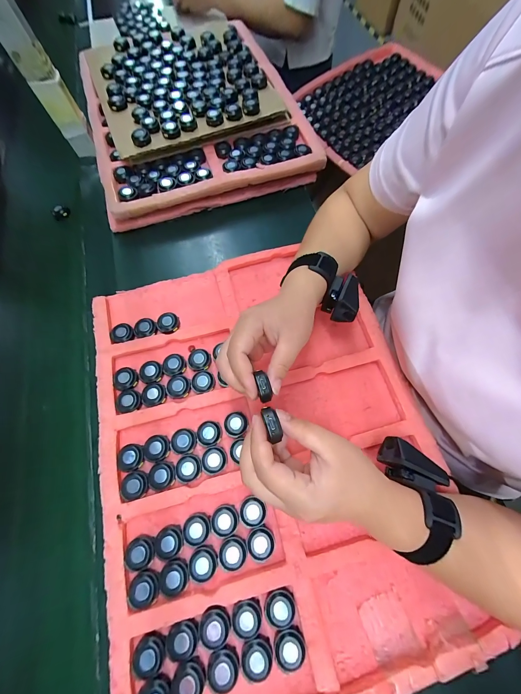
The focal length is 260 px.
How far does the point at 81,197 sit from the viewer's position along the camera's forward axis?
48.8 centimetres

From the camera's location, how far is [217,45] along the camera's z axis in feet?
1.74

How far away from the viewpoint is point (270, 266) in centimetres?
41.3

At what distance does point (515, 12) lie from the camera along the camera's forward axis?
165 millimetres

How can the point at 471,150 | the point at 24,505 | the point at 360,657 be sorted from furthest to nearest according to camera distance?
the point at 24,505 → the point at 360,657 → the point at 471,150

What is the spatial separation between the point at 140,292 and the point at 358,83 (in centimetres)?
85.5

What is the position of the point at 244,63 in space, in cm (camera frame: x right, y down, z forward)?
(-3.1, -54.1, 50.4)

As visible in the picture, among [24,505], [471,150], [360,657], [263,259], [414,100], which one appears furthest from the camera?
[24,505]

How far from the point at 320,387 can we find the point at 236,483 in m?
0.15

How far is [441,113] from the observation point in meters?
0.22

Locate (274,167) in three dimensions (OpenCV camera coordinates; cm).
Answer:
(2.5, -30.8, 45.2)

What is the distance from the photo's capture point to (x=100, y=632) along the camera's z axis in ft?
0.92

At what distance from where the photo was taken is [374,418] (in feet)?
1.09

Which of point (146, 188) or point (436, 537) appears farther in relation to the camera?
point (146, 188)

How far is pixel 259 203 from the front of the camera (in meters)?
0.49

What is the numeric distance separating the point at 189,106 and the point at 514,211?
0.51 metres

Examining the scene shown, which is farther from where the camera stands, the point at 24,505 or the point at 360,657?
the point at 24,505

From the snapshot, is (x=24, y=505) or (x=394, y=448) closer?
(x=394, y=448)

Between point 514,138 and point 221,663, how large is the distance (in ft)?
1.59

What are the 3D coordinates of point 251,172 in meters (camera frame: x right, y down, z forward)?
(-0.016, -0.292, 0.442)

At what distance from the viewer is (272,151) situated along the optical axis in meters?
0.47

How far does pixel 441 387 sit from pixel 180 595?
336 mm

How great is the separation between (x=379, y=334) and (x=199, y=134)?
44.5 centimetres
